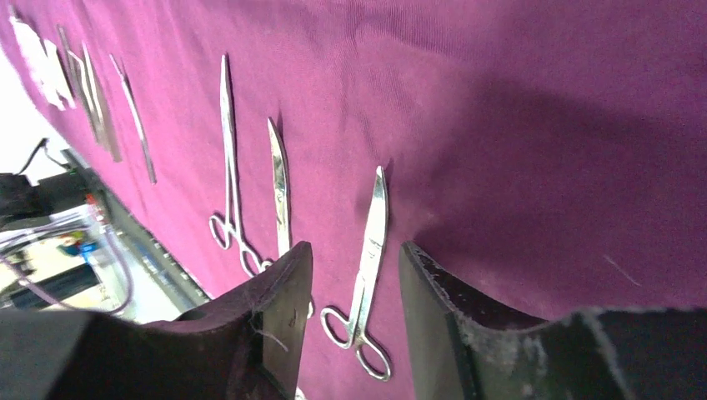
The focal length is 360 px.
The gripper needs to line up with the cloth seen at 521,106; what side-to-side move does that take?
=> 1.8 in to the right
Is the thin shiny steel instrument seen at 354,322 within a radius of 5 in around the gripper fingertips?
=> Yes
